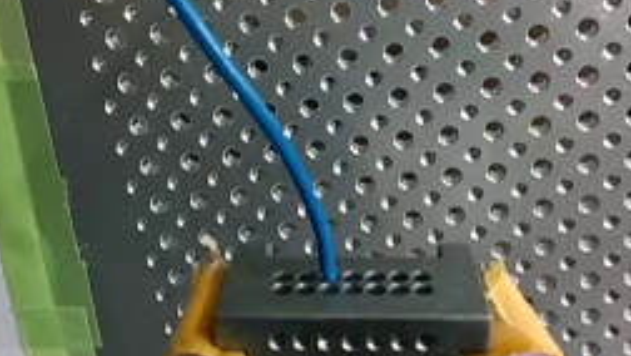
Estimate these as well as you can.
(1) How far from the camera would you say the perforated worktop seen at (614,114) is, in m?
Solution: Roughly 0.325 meters.
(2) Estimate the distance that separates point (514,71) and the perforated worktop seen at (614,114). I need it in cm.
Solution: Roughly 4.8 centimeters.
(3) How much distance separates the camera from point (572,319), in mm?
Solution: Roughly 367 millimeters.
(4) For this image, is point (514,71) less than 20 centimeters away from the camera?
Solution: No.
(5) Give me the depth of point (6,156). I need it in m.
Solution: Roughly 0.364 meters.
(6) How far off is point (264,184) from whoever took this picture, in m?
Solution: Roughly 0.355 meters.
